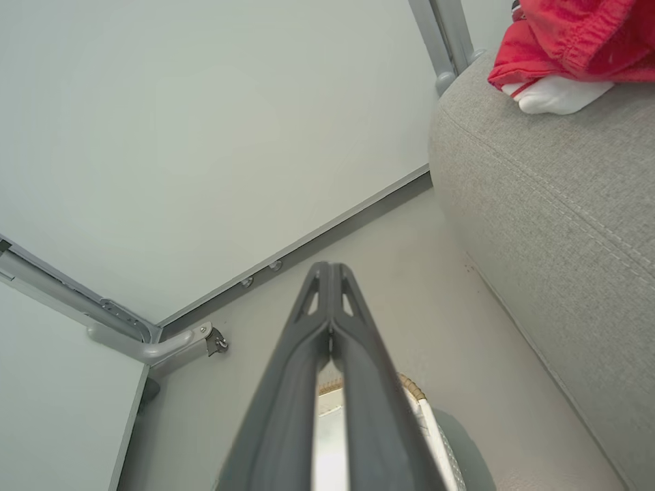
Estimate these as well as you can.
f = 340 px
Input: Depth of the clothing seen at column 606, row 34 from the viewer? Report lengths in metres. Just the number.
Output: 0.190
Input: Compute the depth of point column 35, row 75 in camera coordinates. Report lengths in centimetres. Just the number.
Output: 57.8
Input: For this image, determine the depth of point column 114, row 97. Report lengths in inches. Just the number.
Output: 24.7
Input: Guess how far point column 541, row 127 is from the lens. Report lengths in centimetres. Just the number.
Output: 27.1
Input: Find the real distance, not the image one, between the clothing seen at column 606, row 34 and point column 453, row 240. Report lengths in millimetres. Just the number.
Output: 540
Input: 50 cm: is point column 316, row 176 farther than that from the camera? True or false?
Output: True.
